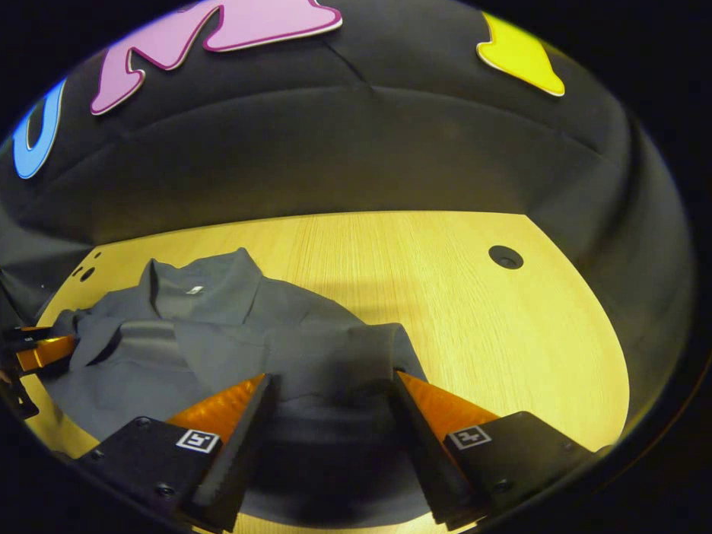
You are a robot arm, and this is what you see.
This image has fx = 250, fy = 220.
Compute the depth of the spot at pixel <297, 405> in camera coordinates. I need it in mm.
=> about 146 millimeters
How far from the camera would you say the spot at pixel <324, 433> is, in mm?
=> about 127 millimeters
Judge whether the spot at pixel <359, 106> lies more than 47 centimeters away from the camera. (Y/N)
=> N
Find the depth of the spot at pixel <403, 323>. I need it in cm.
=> about 23.9 centimeters
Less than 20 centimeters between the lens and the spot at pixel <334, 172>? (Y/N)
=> N
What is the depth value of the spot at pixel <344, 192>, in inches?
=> about 14.0 inches
